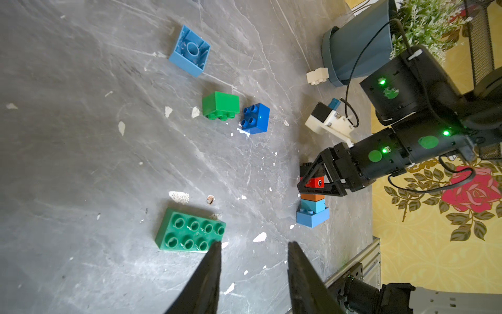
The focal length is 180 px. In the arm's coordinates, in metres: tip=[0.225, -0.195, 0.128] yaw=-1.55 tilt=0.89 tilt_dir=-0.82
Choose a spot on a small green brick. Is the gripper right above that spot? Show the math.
Small green brick: pixel (187, 232)
Where the gripper would land: (182, 214)
Gap right in the picture ≈ 0.006 m
Gap up in the picture ≈ -0.017 m
Picture right, in the arm's axes = (cos(yaw), sin(yaw)) = (cos(-1.55), sin(-1.55)) = (0.021, -1.000)
Picture up, in the arm's axes = (-sin(yaw), cos(yaw)) = (1.000, 0.021)
Move = gap right × picture right + gap up × picture up = 0.006 × (0.021, -1.000) + (-0.017) × (1.000, 0.021) = (-0.017, -0.006) m
New position = tip + move = (0.225, -0.195) + (-0.017, -0.006) = (0.208, -0.201) m
Distance to move = √((-0.017)² + (-0.006)²) = 0.018 m
Lined up (within 0.02 m)? 0.018 < 0.02, so yes
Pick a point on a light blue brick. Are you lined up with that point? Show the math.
Light blue brick: pixel (311, 219)
Where the gripper would land: (182, 214)
Gap right in the picture ≈ 0.213 m
Gap up in the picture ≈ -0.042 m
Picture right, in the arm's axes = (cos(yaw), sin(yaw)) = (cos(-1.55), sin(-1.55)) = (0.021, -1.000)
Picture up, in the arm's axes = (-sin(yaw), cos(yaw)) = (1.000, 0.021)
Move = gap right × picture right + gap up × picture up = 0.213 × (0.021, -1.000) + (-0.042) × (1.000, 0.021) = (-0.038, -0.214) m
New position = tip + move = (0.225, -0.195) + (-0.038, -0.214) = (0.187, -0.409) m
Distance to move = √((-0.038)² + (-0.214)²) = 0.217 m
Lined up (within 0.02 m)? 0.217 ≥ 0.02, so no
